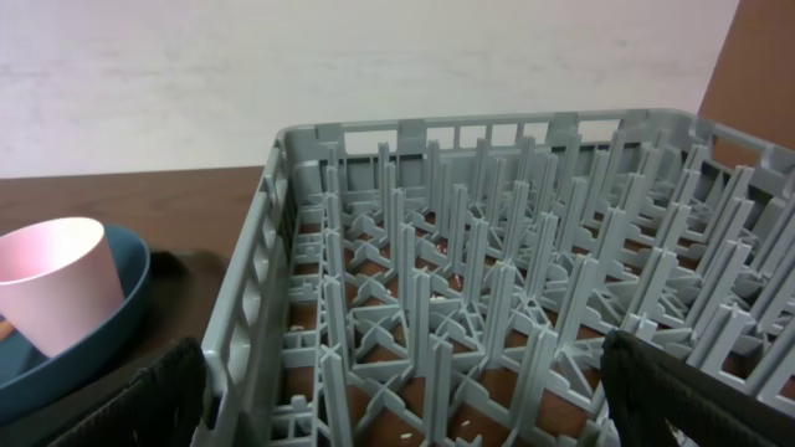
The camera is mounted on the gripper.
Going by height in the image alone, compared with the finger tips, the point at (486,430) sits lower.
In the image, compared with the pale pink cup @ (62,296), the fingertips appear lower.
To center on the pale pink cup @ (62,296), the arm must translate left.
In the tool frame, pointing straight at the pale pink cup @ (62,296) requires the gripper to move down.
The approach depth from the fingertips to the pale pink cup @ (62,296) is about 5.5 inches.
